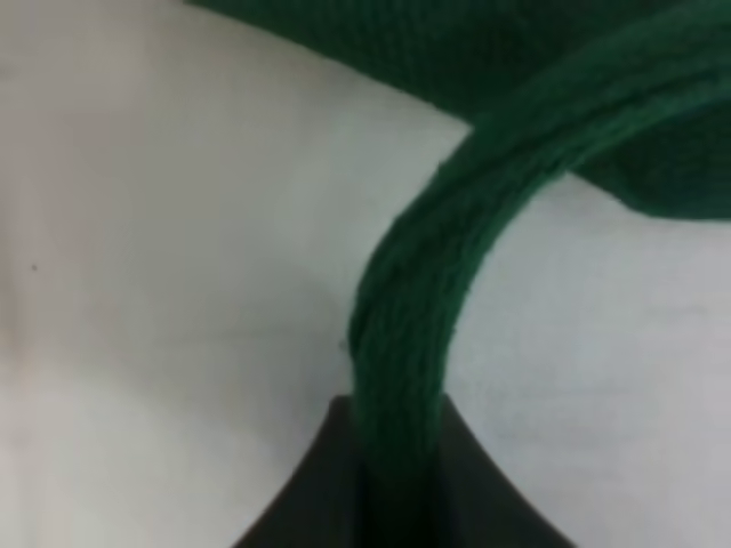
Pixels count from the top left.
The range from the camera to pixel <93, 206> is 6 inches.
The distance from the camera to pixel <407, 409> is 4 inches.
Relative to the camera, pixel <304, 285> sits at a depth of 6 inches.
